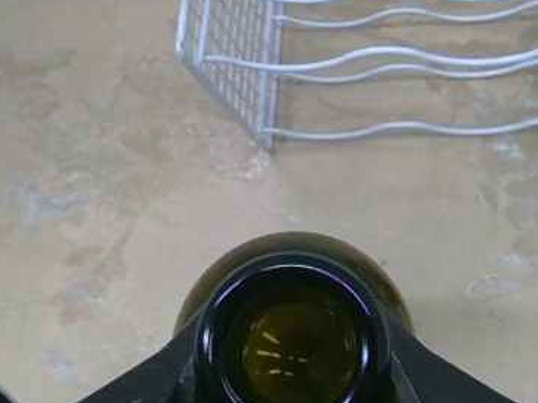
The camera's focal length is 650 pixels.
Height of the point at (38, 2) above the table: 0mm
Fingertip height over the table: 250mm
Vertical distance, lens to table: 396mm
